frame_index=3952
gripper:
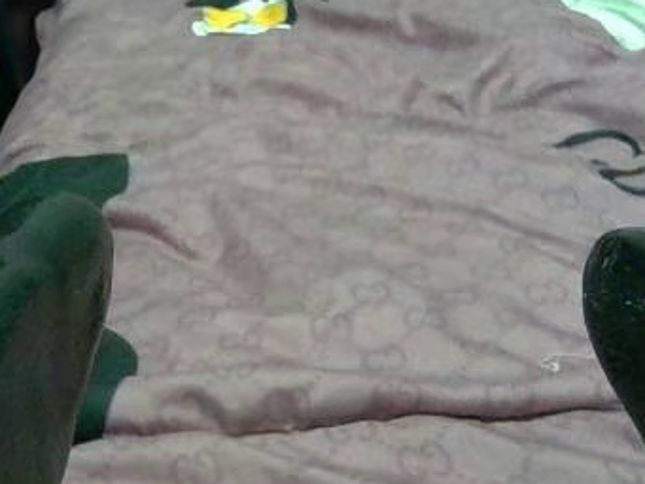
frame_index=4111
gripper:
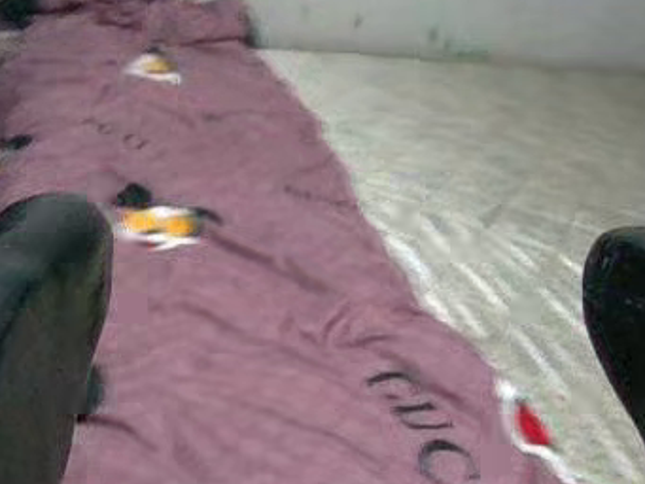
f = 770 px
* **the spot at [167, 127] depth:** 1048 mm
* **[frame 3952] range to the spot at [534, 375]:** 260 mm
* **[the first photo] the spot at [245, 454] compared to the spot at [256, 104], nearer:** The spot at [245, 454]
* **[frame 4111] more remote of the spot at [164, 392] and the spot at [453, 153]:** The spot at [453, 153]
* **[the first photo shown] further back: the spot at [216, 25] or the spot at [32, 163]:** The spot at [216, 25]
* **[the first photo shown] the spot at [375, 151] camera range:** 404 mm
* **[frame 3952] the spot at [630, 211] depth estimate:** 340 mm
